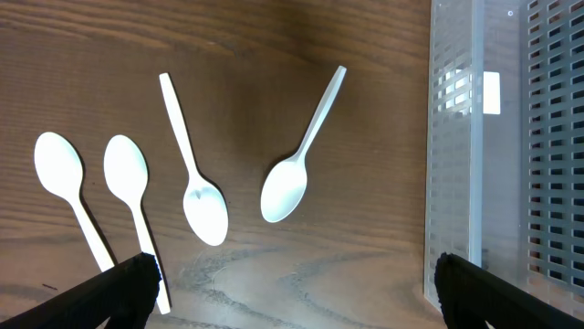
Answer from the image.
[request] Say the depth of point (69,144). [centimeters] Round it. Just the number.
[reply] 27
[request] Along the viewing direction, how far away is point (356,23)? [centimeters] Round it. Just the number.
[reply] 31
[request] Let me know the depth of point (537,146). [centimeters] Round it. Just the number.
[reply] 30
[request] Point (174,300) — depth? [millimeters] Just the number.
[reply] 273
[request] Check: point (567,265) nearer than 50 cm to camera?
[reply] yes
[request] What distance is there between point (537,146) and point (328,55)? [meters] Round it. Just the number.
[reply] 0.23
